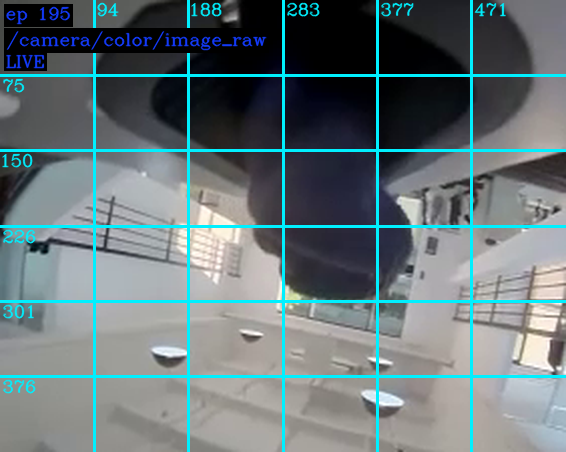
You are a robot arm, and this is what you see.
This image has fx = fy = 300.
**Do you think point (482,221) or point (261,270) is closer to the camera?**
point (482,221)

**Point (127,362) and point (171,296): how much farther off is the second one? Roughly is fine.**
4 feet

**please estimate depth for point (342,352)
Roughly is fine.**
18 feet

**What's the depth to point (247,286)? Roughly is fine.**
21 feet

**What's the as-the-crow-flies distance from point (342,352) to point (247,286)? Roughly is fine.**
8 feet

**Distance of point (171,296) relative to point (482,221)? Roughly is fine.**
19 feet

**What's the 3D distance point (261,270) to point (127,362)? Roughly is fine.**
11 feet

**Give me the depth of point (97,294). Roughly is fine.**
11 feet

